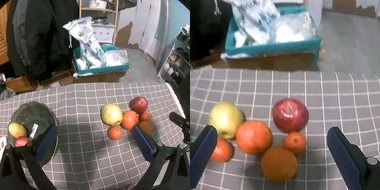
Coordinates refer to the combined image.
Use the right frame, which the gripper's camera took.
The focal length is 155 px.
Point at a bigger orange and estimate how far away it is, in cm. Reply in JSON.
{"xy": [254, 136], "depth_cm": 25.8}
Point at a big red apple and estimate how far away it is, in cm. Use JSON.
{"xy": [290, 115], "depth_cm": 27.7}
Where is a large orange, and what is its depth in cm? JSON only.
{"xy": [279, 164], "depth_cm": 22.6}
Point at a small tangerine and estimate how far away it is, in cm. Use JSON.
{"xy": [294, 143], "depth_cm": 26.1}
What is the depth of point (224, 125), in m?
0.27
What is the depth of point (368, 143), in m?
0.27
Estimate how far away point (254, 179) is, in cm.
25.2
